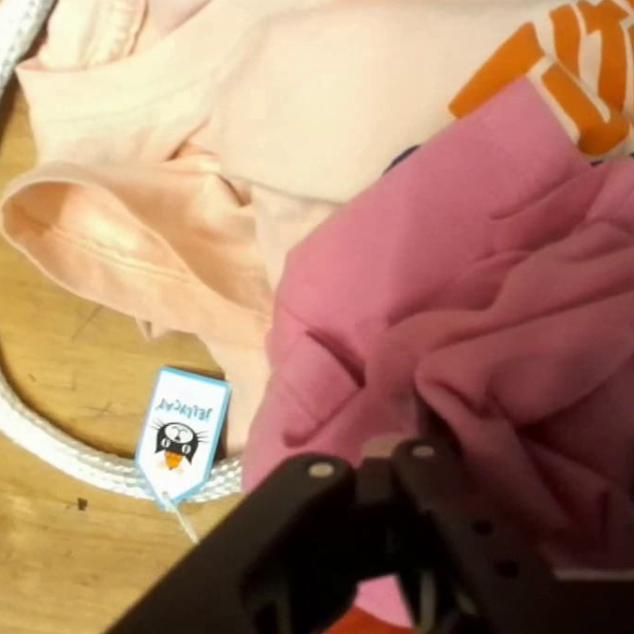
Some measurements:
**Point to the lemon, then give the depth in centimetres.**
I can't tell, because I don't see any lemon.

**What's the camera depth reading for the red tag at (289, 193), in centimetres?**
This image doesn't seem to have a red tag in it.

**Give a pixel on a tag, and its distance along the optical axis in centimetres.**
(180, 434), 27.4 cm

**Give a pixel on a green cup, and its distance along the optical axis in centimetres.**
I can't tell, because I don't see any green cup.

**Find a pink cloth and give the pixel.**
(549, 292)

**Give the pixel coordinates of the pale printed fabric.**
(326, 95)

